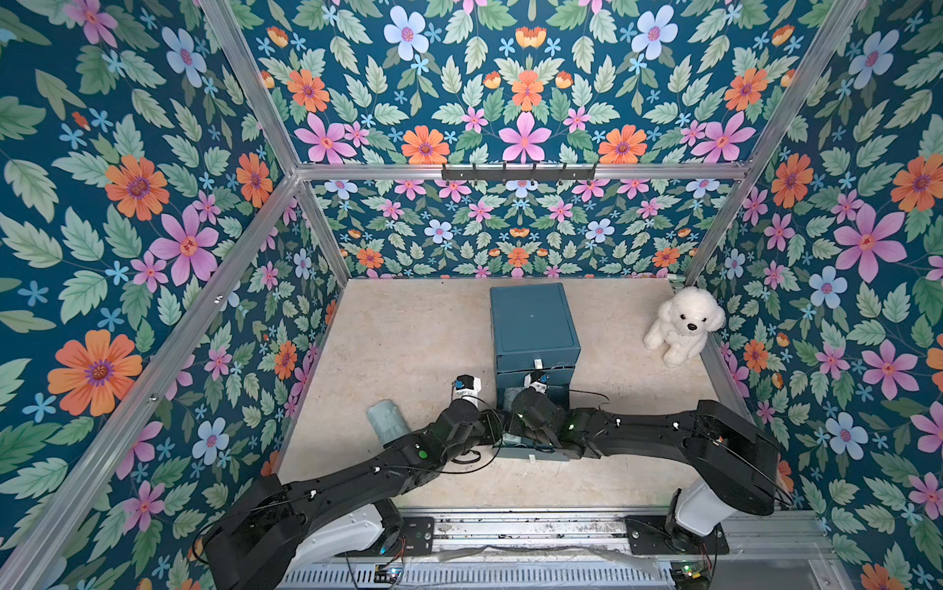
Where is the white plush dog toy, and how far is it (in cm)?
(685, 322), 90.7 cm
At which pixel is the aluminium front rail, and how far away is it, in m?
(603, 549), 0.738 m
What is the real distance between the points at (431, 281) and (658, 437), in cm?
89.2
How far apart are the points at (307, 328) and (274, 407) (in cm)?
24.6
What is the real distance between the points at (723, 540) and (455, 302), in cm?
89.0
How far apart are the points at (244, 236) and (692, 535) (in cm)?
106.2
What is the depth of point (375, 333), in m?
1.093
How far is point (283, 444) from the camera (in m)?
0.924
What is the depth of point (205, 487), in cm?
69.4
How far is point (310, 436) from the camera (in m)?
0.897
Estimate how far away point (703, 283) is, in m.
1.195
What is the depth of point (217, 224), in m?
0.721
